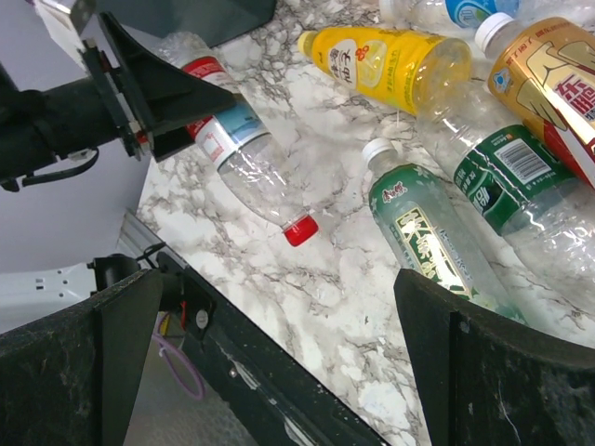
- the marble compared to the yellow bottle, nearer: The yellow bottle
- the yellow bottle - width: 5.9 cm
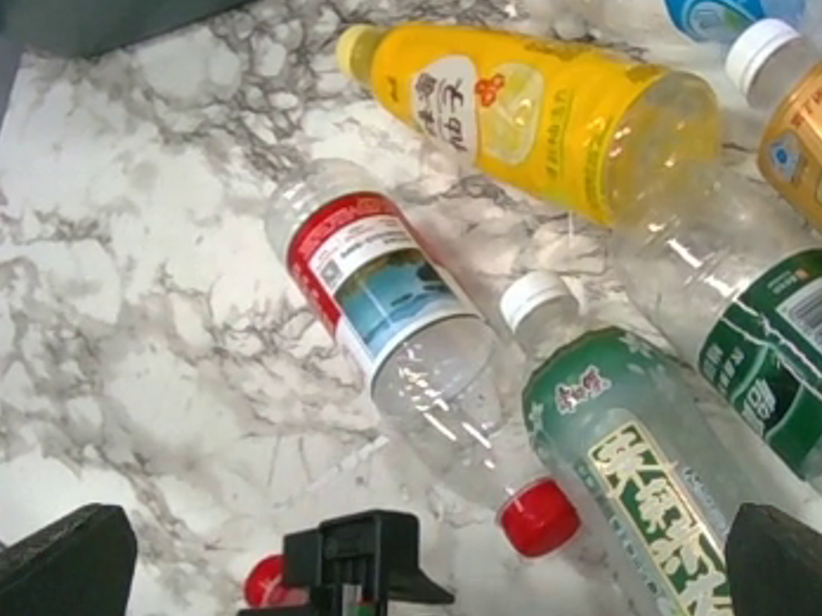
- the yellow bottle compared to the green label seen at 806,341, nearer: The green label
